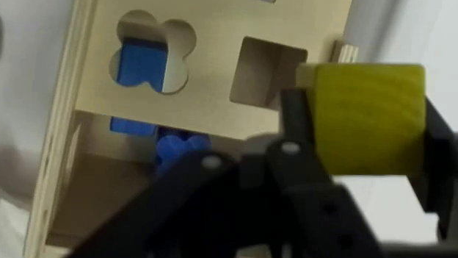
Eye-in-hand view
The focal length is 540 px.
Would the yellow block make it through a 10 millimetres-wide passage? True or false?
false
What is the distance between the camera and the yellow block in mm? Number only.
146
